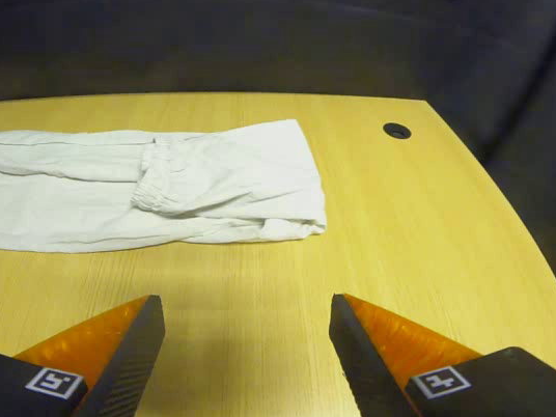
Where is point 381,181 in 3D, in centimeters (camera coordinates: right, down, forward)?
(16.2, -4.5, 50.1)

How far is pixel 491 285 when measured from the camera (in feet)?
1.209

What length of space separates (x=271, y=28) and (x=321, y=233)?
405 mm

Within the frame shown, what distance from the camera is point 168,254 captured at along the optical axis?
38.1 centimetres

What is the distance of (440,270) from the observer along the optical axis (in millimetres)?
389

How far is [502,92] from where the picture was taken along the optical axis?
618 mm

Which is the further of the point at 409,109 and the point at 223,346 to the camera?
the point at 409,109

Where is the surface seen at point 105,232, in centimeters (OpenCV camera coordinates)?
(-21.6, 4.2, 38.0)

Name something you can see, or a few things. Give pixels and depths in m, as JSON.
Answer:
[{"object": "table", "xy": [246, 381], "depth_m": 0.283}, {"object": "trousers", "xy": [79, 194], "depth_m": 0.422}, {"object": "gathered waist", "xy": [157, 184], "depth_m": 0.395}]

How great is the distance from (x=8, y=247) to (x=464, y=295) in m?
0.594

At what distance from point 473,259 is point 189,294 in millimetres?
368

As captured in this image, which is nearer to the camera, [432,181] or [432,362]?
[432,362]

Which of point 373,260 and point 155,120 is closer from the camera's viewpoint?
point 373,260

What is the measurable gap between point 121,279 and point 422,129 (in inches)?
24.07

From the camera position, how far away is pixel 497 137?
2.299ft

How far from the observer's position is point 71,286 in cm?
32.7

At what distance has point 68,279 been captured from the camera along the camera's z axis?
0.333m

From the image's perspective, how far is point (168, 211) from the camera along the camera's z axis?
1.275 ft
